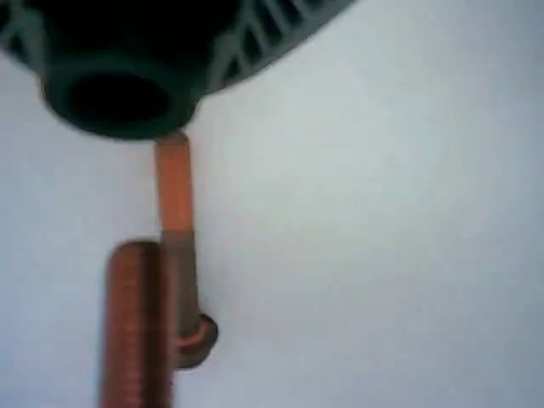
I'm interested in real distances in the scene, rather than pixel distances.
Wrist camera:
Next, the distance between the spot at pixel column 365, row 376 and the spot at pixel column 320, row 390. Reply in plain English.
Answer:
About 2.2 centimeters apart.
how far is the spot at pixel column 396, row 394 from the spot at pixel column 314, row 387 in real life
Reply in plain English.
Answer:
3.8 centimeters or so.
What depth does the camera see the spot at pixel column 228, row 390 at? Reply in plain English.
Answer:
Roughly 17.9 centimeters from the viewpoint.
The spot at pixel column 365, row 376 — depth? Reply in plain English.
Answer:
The spot at pixel column 365, row 376 sits about 18.3 centimeters away.
